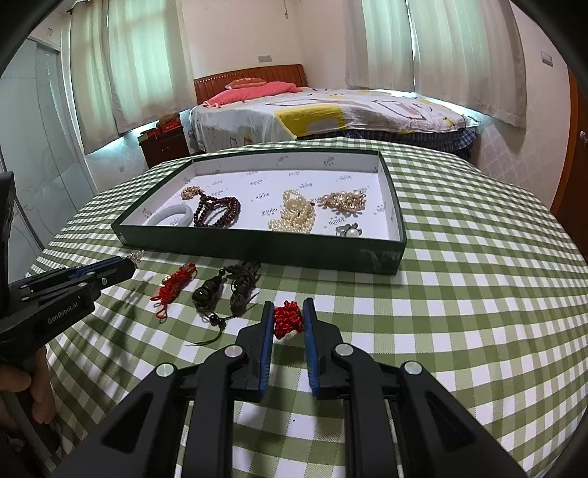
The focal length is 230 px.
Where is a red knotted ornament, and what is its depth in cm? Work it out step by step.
Location: (289, 317)
Endpoints: (285, 301), (288, 332)
Span in pixels = sqrt((288 - 285)^2 + (332 - 301)^2) = 31 px
True span: about 1.7 cm
Depth = focal length * true span / span in pixels = 230 * 1.7 / 31 = 12.6 cm
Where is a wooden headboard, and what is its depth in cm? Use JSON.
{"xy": [211, 85], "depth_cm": 181.1}
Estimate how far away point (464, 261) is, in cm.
16.0
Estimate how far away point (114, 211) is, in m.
0.344
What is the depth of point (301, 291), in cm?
16.4
